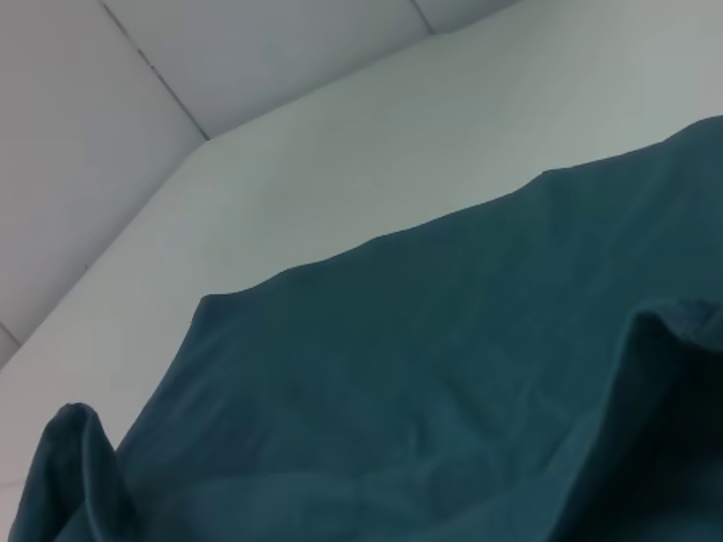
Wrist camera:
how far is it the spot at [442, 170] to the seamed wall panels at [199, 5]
Approx. 22.1 in.

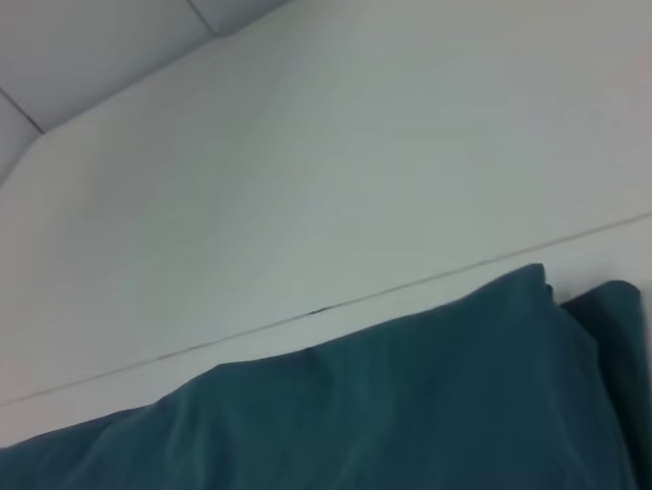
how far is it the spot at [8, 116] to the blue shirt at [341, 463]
Approx. 41.8 in.

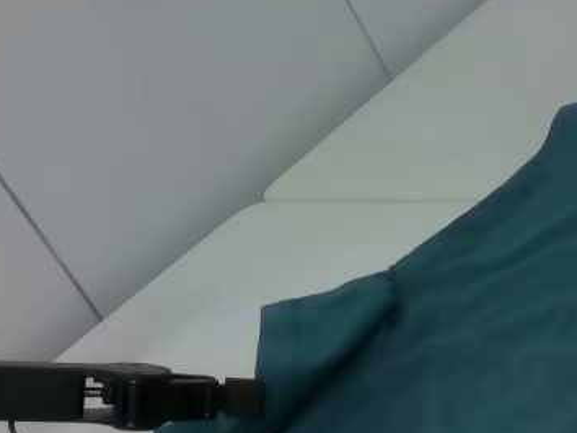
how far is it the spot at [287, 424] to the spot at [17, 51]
Approx. 18.6 in.

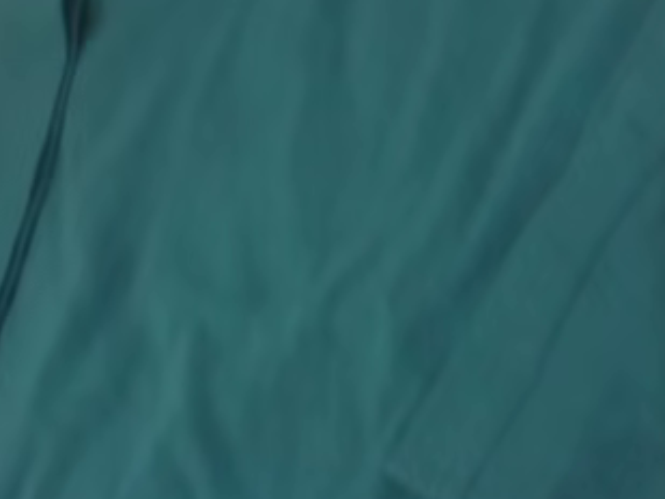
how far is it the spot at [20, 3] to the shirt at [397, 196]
Approx. 7.4 in.

